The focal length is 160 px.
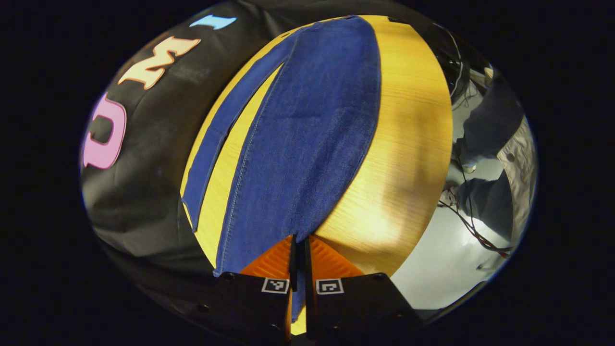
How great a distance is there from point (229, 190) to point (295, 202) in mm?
164

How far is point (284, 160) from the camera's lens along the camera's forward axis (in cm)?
17.0

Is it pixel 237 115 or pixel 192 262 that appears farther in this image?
pixel 192 262

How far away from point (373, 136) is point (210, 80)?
79.0 cm

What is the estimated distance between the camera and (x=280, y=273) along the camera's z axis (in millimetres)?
75

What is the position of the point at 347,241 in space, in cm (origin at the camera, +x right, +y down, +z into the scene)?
(3.3, 6.2, 11.3)

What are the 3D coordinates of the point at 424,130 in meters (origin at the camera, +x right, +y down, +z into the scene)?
(0.095, -0.042, 0.094)

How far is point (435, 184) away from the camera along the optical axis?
0.274 feet

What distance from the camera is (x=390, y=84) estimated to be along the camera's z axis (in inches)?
4.52

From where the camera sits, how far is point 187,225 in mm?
598

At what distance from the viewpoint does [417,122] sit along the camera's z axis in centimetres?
9.7

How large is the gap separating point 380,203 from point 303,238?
0.07m

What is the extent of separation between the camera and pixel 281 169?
0.17 metres

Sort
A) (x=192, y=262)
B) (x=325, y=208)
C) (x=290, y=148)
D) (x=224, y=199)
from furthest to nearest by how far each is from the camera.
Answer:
(x=192, y=262), (x=224, y=199), (x=290, y=148), (x=325, y=208)

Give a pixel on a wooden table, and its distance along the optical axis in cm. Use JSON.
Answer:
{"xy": [413, 144], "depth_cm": 9.8}

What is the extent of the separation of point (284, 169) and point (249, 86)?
338 millimetres

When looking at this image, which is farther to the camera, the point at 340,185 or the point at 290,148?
the point at 290,148

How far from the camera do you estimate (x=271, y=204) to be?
165 mm
